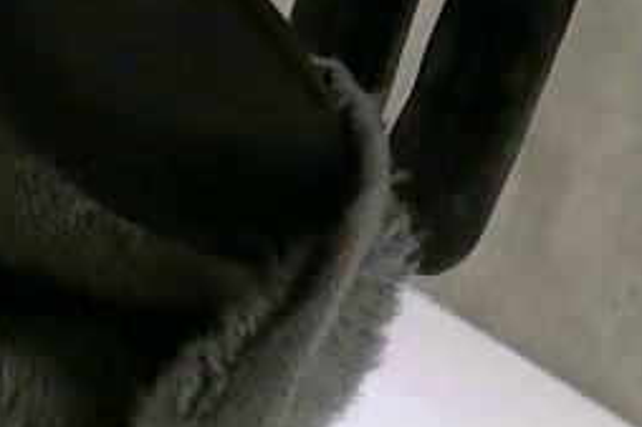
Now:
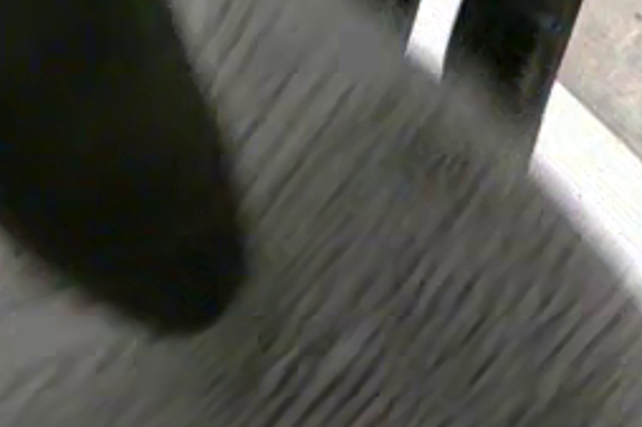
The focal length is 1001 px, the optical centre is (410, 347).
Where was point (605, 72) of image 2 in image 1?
[596, 359]
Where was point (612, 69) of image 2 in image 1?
[602, 355]
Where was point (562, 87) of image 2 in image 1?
[557, 380]
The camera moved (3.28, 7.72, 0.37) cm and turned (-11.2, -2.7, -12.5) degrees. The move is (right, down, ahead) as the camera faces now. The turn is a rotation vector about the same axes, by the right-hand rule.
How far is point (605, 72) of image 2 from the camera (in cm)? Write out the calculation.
In image 1: (596, 359)
Lens distortion: small
Without the rotation = (596, 359) rotated by (11.2, 2.7, 12.5) degrees = (662, 209)
Disparity in y = 209 - 72 = 137 px
Pixels from centre = 209 - 347 = -138 px
Depth = (focal length * move down - pixels from centre * move ahead) / disparity = (1001 * 7.72 - (-138) * 0.37) / 137 = (7727.72 - (-51.06)) / 137 = 7778.78 / 137 = 56.8 cm
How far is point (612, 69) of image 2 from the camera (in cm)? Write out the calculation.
In image 1: (602, 355)
Lens distortion: small
Without the rotation = (602, 355) rotated by (11.2, 2.7, 12.5) degrees = (669, 206)
Disparity in y = 206 - 69 = 137 px
Pixels from centre = 206 - 347 = -141 px
Depth = (focal length * move down - pixels from centre * move ahead) / disparity = (1001 * 7.72 - (-141) * 0.37) / 137 = (7727.72 - (-52.17)) / 137 = 7779.89 / 137 = 56.8 cm
